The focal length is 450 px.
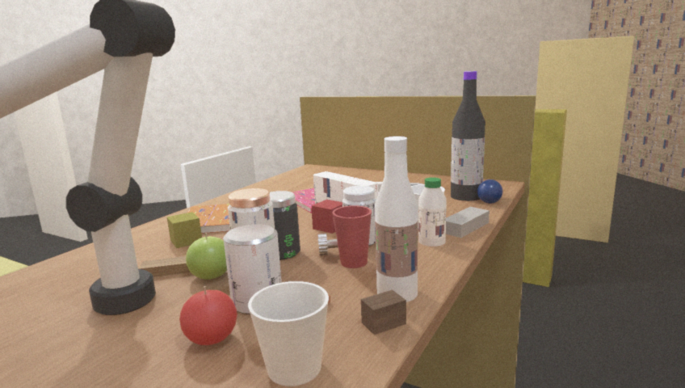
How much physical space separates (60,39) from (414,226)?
1.630 feet

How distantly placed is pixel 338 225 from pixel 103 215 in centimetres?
34.2

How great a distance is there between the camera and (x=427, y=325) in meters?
0.591

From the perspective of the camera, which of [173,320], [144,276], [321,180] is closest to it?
[173,320]

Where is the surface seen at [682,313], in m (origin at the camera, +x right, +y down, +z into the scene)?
(1.474, 0.517, 1.967)

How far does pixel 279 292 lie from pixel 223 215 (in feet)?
1.725

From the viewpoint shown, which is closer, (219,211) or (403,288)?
(403,288)

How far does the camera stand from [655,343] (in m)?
1.770

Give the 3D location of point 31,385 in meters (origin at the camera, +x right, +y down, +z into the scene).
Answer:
(-0.349, 0.214, 0.508)

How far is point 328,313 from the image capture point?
0.628 metres

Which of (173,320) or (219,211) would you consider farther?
(219,211)

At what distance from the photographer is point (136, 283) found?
0.665m

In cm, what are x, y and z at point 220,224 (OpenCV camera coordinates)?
(-25.8, 6.4, 95.7)

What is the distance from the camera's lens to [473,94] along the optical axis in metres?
1.047

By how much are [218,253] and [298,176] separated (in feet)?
2.326

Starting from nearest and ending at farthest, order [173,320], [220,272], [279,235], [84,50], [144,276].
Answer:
[84,50] → [173,320] → [144,276] → [220,272] → [279,235]

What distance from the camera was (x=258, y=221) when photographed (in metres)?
0.702

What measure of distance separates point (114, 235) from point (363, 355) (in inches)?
15.05

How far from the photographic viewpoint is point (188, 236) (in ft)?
2.918

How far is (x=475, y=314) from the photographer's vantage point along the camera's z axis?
4.637ft

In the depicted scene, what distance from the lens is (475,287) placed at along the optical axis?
1389mm

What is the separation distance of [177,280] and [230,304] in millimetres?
224

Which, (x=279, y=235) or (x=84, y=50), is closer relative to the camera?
(x=84, y=50)
